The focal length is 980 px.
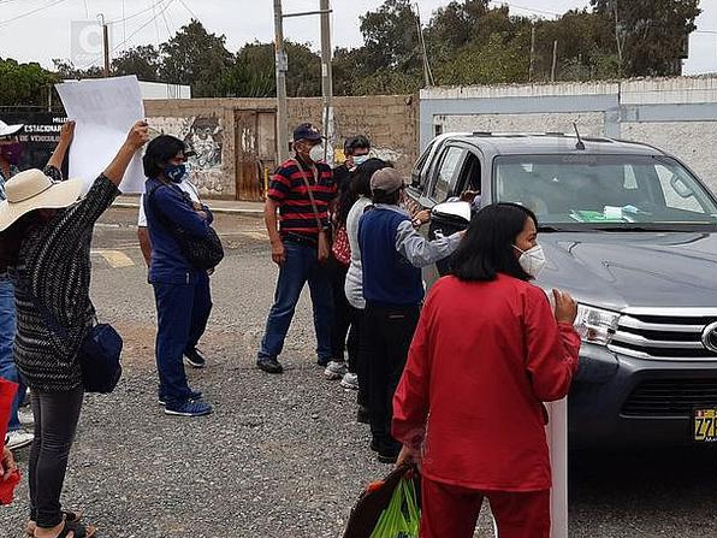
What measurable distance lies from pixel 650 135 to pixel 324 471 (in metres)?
14.7

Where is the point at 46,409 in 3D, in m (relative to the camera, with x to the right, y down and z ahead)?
(-1.34, 0.60, 4.32)

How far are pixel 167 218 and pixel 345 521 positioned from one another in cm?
233

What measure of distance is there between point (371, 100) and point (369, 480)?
55.4 ft

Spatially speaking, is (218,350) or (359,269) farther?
(218,350)

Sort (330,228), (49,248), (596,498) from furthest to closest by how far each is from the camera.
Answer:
(330,228) > (596,498) > (49,248)

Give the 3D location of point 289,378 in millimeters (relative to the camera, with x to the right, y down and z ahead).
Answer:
(-511, 815, 7390)

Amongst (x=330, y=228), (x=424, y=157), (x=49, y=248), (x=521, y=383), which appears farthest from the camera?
(x=424, y=157)

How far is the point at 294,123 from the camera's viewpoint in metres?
22.4

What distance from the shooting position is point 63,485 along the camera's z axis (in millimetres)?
5181

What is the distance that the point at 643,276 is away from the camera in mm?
4825

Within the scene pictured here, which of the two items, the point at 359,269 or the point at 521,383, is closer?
the point at 521,383

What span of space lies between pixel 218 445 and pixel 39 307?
2.02m

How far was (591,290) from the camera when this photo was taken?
185 inches

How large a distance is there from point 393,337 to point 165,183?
5.98 feet

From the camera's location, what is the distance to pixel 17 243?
4.11 meters

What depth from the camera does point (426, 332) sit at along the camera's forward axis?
3.14 metres

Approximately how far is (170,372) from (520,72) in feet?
96.4

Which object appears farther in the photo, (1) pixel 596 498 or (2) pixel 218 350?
(2) pixel 218 350

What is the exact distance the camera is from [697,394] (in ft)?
14.6

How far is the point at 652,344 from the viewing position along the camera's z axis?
447 centimetres

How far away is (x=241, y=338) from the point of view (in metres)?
8.74

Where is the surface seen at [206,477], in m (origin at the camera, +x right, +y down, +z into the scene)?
(-0.82, 1.12, 5.38)
